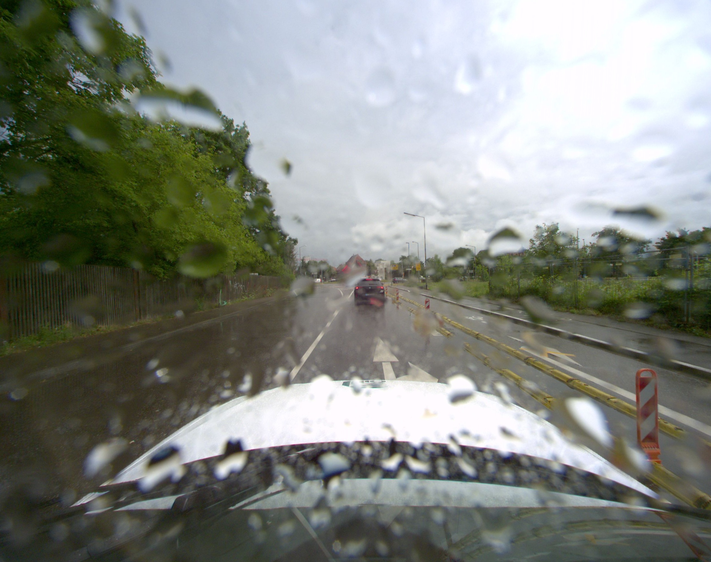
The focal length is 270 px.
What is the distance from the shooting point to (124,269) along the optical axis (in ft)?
31.4

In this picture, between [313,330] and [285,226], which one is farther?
[285,226]

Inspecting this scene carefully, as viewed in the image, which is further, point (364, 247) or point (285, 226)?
point (364, 247)

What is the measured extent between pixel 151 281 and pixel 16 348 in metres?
5.21

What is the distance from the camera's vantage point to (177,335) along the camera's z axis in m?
8.19

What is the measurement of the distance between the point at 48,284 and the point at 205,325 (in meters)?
4.10

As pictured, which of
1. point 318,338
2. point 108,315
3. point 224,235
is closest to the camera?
point 318,338

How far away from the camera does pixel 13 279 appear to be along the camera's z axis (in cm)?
624

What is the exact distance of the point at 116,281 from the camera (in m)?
9.18

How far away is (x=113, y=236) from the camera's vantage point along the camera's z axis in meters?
11.4

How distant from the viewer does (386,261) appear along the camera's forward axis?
5603 cm

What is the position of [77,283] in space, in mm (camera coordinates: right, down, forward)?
(-8292, 115, 7791)

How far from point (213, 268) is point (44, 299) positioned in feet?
28.3

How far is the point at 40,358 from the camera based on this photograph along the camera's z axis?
5416mm

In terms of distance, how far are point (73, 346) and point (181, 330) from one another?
2.33m

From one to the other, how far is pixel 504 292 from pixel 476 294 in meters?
2.55

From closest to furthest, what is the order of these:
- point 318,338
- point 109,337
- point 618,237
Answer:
point 318,338, point 109,337, point 618,237

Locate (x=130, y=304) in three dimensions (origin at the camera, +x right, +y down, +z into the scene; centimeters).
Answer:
(-842, 92, 975)

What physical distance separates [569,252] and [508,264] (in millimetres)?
8128

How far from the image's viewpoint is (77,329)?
290 inches

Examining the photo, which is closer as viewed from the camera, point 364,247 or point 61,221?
point 61,221

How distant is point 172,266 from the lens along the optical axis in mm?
11737

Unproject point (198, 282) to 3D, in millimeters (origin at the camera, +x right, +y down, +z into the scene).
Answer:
(-8767, 165, 14405)
